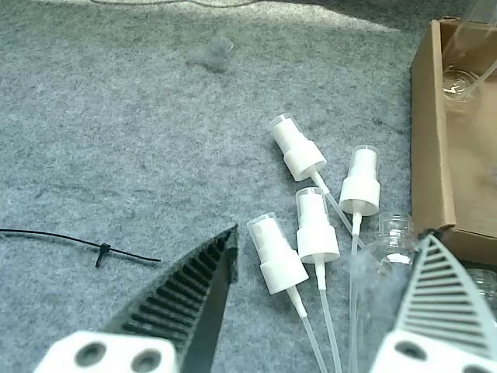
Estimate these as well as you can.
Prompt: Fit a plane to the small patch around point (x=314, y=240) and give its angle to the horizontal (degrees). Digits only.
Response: 11

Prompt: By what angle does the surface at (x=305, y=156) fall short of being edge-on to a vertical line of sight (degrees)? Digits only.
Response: 73

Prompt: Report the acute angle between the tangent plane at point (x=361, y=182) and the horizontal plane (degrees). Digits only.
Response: 20

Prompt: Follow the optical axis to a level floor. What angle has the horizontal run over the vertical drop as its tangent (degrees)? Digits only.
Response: 26

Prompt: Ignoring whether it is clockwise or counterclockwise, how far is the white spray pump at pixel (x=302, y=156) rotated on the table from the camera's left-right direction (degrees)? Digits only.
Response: 59

